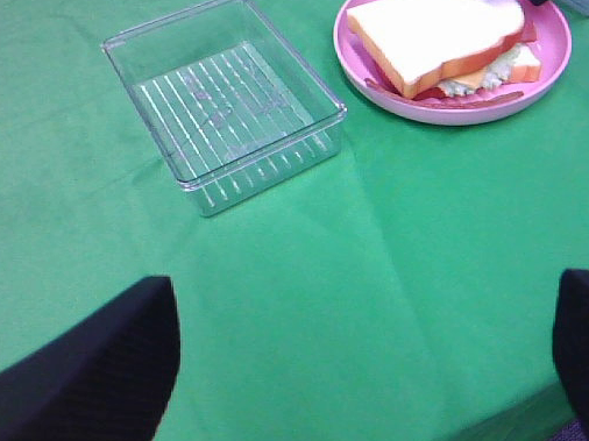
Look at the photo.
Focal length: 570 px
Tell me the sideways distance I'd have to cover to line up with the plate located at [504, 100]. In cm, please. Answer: right by 11.9 cm
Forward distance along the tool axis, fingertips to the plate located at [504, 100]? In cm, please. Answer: about 35.2 cm
